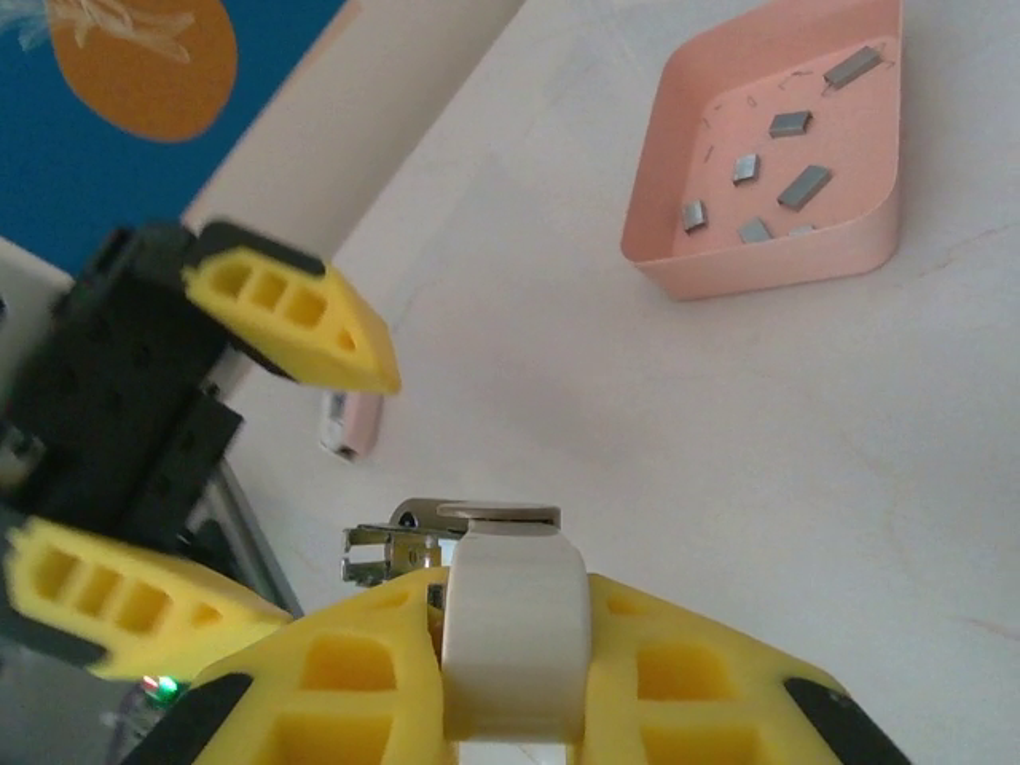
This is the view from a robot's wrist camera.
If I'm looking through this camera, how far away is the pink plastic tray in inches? approx. 15.5 inches
